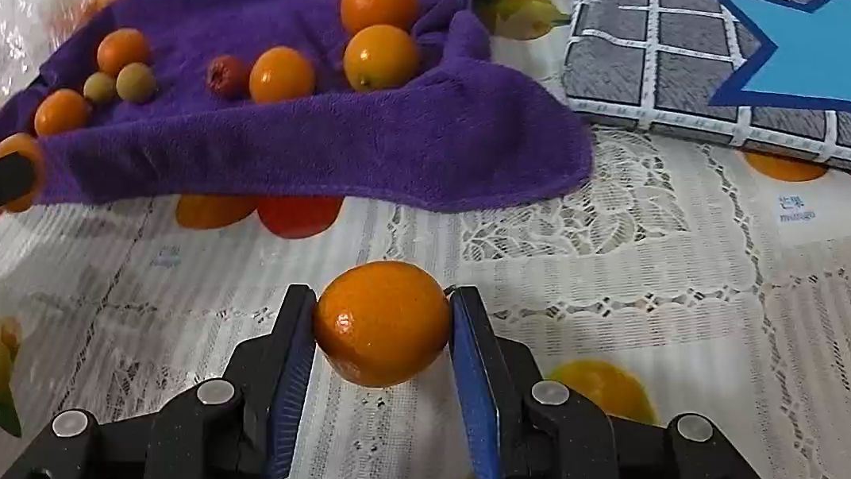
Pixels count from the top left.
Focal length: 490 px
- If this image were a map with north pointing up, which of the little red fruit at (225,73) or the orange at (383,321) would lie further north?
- the little red fruit
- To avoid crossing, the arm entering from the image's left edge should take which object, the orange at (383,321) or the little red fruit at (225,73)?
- the little red fruit
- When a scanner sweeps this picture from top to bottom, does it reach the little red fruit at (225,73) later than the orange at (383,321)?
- no
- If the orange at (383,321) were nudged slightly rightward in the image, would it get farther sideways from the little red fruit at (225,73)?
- yes
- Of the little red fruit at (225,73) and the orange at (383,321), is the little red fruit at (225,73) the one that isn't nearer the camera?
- yes
